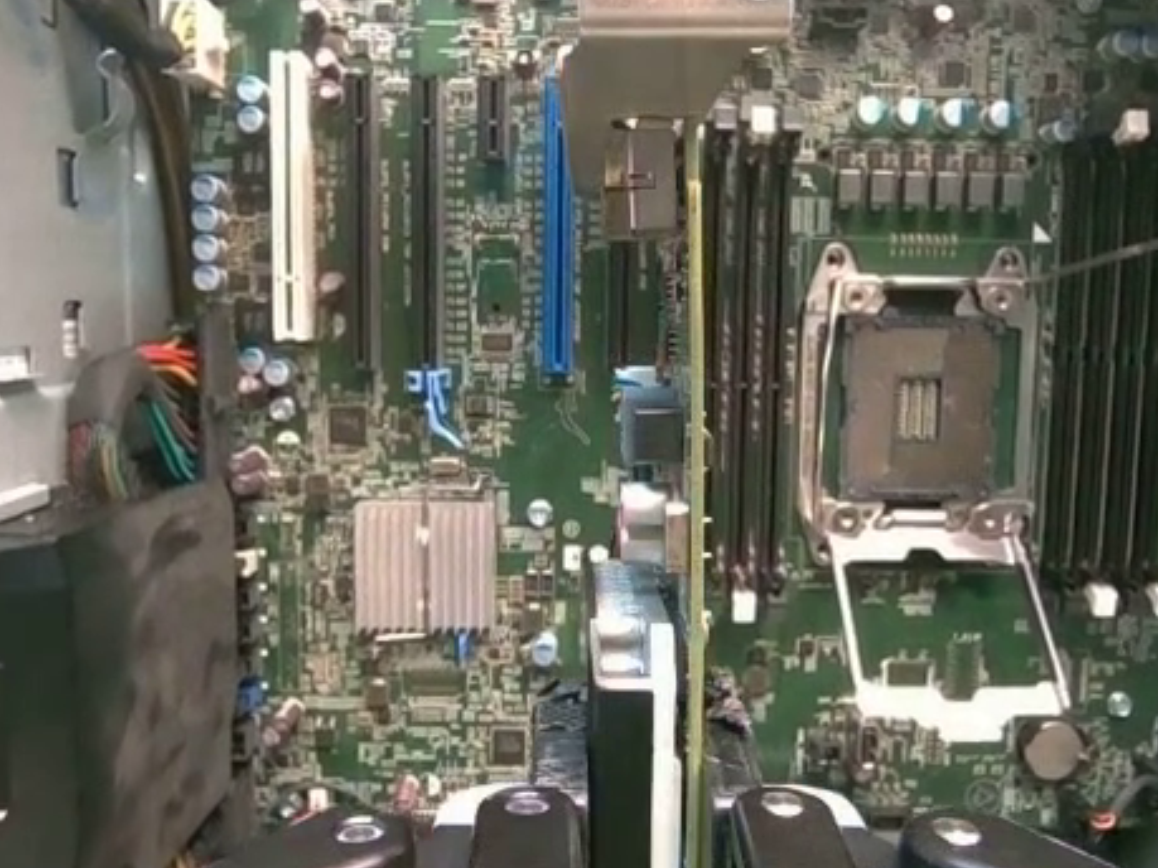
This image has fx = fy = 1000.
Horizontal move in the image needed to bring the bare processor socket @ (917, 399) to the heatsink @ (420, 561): left.
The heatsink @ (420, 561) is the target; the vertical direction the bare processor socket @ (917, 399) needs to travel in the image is down.
